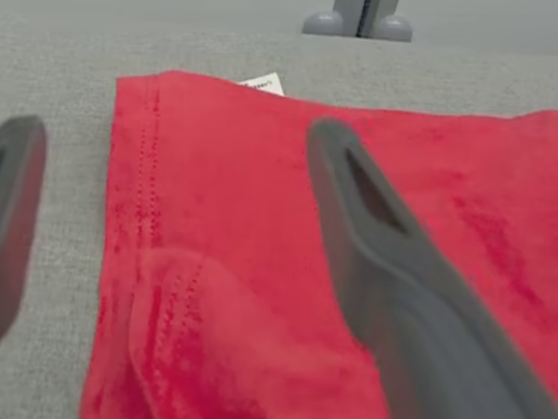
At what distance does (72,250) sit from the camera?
0.792ft

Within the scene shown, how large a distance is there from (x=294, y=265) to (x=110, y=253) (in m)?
0.064

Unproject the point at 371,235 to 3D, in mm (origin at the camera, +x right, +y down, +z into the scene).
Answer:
(11, 3, 86)

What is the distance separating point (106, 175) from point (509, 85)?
232mm

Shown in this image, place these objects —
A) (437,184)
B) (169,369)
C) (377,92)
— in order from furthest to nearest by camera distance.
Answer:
(377,92)
(437,184)
(169,369)

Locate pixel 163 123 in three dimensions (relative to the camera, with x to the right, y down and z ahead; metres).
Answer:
(-0.046, -0.035, 0.273)

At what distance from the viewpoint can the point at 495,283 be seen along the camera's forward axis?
258 millimetres

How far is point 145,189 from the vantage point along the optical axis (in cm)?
25.3

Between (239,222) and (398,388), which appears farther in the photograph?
(239,222)

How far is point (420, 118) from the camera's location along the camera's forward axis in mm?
330

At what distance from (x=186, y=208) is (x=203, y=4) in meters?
0.493

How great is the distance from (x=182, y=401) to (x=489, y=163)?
17.4cm

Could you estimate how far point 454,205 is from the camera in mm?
285

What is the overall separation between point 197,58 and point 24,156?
286 mm

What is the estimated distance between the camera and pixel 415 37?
0.747 meters

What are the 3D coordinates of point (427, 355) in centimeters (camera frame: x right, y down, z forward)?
(1.5, 1.4, 7.5)

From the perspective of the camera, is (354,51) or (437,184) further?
(354,51)

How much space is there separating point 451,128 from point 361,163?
0.241m

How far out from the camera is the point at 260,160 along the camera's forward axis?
27.8 cm

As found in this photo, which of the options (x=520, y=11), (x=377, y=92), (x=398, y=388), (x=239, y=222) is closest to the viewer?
(x=398, y=388)

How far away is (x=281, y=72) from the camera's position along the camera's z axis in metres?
0.363

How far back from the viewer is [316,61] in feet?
1.252

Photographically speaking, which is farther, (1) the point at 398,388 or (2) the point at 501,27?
(2) the point at 501,27
